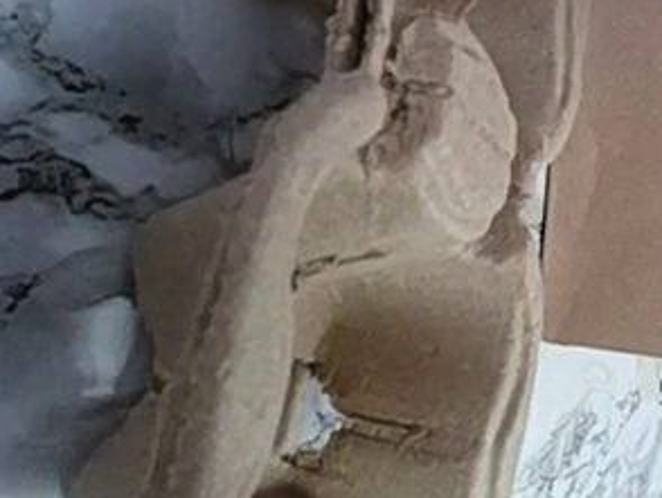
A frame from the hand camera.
> what depth is pixel (12,194) at
I need it in mm. No need to be exact. Leave out the unit.
112
> From where the camera stands, is pixel (615,131) or pixel (1,239) closer?
pixel (1,239)
> Pixel (370,190) — depth? I need it in mm. No need to be exact. Leave out the unit.
106
> is the camera less than 90 millimeters away from pixel (68,50)
no
